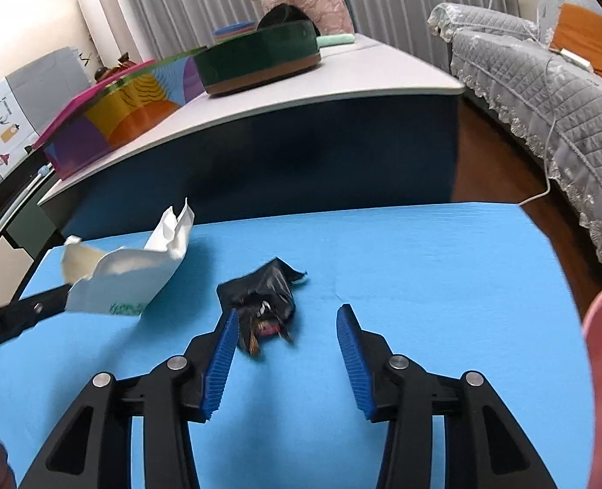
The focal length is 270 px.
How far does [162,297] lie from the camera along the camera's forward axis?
0.204 m

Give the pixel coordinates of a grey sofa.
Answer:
(546, 82)

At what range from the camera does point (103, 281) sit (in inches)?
5.08

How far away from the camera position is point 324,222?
21.9 cm

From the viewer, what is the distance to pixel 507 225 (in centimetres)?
17.1

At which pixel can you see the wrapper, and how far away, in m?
(263,300), 0.153 m

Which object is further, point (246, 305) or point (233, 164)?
point (233, 164)

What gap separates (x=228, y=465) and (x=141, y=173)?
0.257 metres

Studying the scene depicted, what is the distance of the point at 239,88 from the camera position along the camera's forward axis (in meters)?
0.235

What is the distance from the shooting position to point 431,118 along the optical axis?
154mm

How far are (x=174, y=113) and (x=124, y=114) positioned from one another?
2.82 inches

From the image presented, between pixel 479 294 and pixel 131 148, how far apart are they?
0.322 m

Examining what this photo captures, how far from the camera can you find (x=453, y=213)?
193 mm

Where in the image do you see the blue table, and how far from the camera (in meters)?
[416,268], 0.169 meters

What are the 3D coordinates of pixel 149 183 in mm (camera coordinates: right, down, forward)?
(-151, -62, 231)

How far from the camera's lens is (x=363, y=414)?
0.115m

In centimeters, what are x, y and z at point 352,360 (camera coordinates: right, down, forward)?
(1.9, 4.1, 8.7)

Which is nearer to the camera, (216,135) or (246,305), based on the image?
(246,305)

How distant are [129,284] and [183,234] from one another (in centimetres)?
5.2

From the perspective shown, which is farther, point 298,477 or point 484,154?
point 484,154
